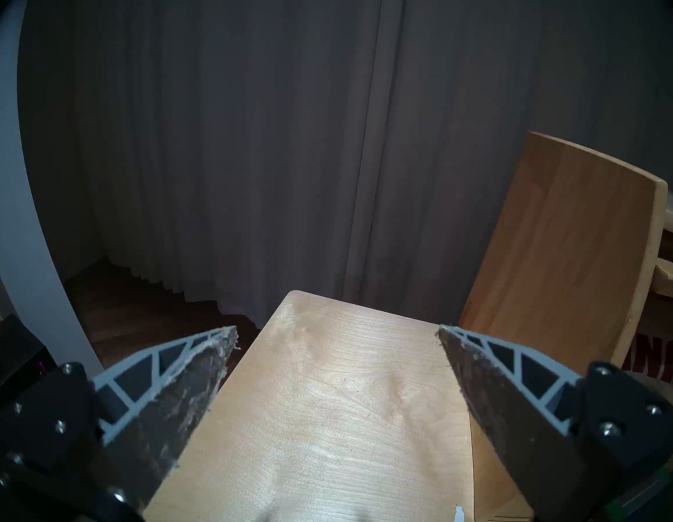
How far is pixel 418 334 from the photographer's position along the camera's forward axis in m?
0.541

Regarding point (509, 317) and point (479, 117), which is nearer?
point (509, 317)

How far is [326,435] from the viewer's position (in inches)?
14.49

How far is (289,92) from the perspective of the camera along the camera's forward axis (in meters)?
0.941

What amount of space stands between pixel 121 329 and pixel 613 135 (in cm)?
222.0

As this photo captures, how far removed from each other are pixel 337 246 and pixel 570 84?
3.287ft

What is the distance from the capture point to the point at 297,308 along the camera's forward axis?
0.577m

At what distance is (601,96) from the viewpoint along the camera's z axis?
0.688m

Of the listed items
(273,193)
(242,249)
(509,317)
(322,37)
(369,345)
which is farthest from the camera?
(242,249)

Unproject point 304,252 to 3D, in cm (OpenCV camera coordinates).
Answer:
(-13.9, -3.7, 123.5)

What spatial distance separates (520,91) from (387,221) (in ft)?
2.044

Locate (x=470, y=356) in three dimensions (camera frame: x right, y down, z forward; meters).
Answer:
(0.043, 0.031, 0.087)

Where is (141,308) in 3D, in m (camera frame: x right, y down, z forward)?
(-1.062, 0.262, 1.451)

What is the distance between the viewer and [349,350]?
1.630 feet

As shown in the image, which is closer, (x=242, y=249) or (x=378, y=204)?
(x=378, y=204)

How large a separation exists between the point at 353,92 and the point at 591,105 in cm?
78.8

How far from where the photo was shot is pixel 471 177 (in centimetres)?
93.3

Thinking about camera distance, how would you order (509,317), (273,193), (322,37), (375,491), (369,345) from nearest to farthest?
1. (375,491)
2. (509,317)
3. (369,345)
4. (322,37)
5. (273,193)

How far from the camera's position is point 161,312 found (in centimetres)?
145.4

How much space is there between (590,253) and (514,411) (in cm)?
23.3

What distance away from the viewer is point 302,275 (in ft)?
4.261

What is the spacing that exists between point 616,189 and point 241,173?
1174 millimetres
